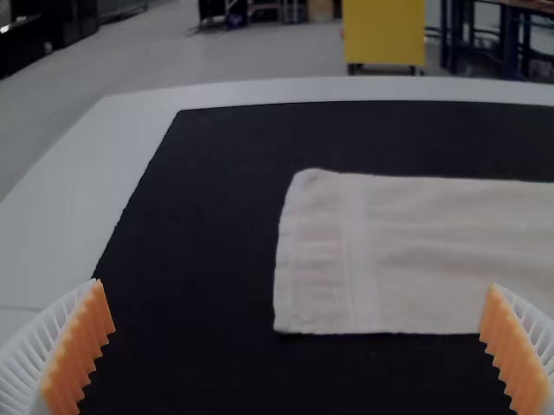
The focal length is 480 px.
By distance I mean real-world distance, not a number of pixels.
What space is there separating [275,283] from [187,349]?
98mm

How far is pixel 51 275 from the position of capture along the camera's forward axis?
1.326ft

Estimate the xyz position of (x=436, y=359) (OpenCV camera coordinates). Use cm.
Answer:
(9.8, 10.2, 31.3)

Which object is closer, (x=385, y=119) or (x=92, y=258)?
(x=92, y=258)

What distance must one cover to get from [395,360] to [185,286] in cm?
18.6

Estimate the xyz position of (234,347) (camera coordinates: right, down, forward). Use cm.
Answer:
(-4.7, 9.6, 33.3)

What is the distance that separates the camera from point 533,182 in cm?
52.8

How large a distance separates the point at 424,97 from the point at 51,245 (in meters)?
0.648

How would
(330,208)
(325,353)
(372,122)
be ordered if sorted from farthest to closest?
(372,122), (330,208), (325,353)

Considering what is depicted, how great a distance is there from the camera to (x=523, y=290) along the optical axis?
0.366 m

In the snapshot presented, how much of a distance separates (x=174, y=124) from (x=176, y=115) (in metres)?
0.042

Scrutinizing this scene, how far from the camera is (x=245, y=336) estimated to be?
13.52 inches

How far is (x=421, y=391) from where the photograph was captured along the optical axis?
29.0 cm

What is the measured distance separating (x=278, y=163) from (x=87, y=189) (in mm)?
245

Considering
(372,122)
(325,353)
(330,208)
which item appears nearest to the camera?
(325,353)

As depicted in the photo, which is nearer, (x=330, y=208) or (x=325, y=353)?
(x=325, y=353)

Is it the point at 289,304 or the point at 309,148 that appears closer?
the point at 289,304

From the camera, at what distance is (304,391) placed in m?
0.298

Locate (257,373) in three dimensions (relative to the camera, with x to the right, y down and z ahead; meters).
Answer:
(-0.028, 0.108, 0.312)

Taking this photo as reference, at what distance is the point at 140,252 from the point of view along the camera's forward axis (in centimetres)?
43.6

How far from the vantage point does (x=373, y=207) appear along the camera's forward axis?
48.7 cm

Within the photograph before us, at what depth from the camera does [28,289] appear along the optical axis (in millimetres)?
386

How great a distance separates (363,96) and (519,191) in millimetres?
371
